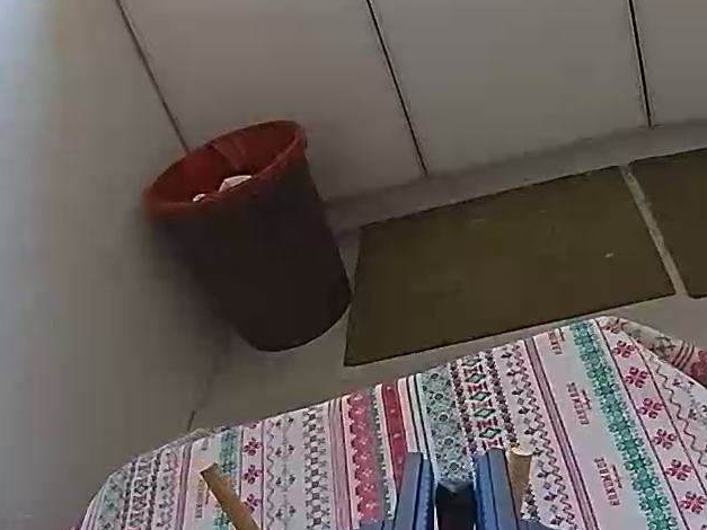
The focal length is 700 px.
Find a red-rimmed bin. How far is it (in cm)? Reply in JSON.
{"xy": [255, 240], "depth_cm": 96.8}
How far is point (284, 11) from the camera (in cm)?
101.3
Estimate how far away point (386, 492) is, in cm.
48.6
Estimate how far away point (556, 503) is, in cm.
44.6
